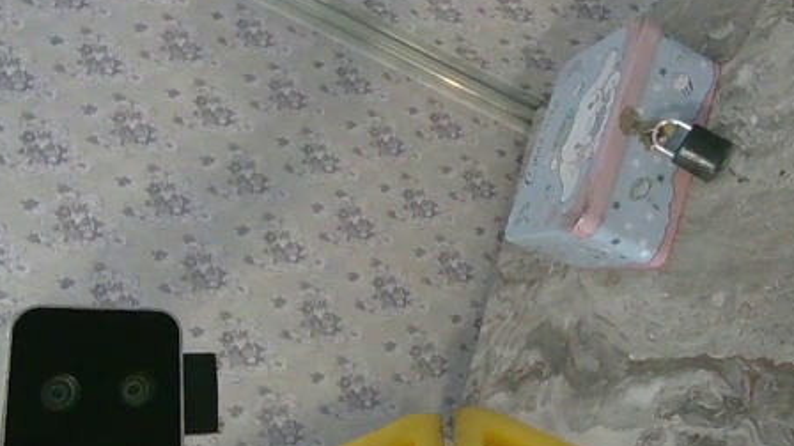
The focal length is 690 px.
Q: Does the small dark padlock at <699, 153> measure less than 62mm from side to side? (yes/no)
A: yes
Q: Along whichever side is longest, how long is the small dark padlock at <699, 153>?
A: My estimate is 53mm.
